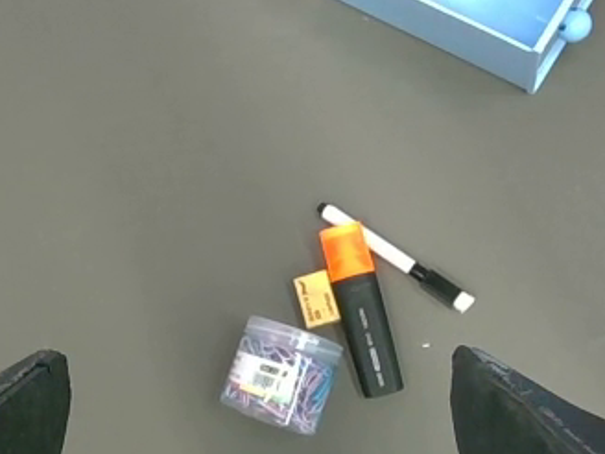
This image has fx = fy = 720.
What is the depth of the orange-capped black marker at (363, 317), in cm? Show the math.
True span ~ 10.5 cm
Endpoints: (339, 225), (384, 394)
Apparent span = sqrt((384 - 339)**2 + (394 - 225)**2) = 175 px
Distance from the camera = focal length * true span / apparent span = 720 * 10.5 / 175 = 43.2 cm
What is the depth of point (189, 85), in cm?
50.9
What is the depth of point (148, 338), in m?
0.477
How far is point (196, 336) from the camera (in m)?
0.470
